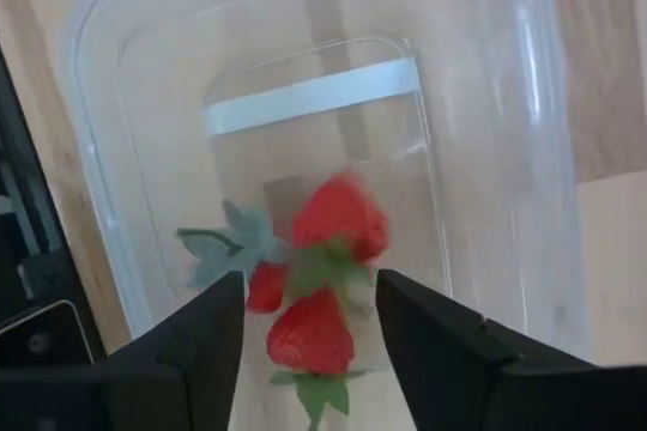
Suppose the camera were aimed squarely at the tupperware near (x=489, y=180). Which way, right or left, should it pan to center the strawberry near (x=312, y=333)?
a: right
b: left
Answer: b
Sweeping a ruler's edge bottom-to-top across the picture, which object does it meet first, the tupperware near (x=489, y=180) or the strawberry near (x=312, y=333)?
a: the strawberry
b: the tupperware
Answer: a
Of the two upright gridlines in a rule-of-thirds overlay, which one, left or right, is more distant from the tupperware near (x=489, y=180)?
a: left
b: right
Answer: a
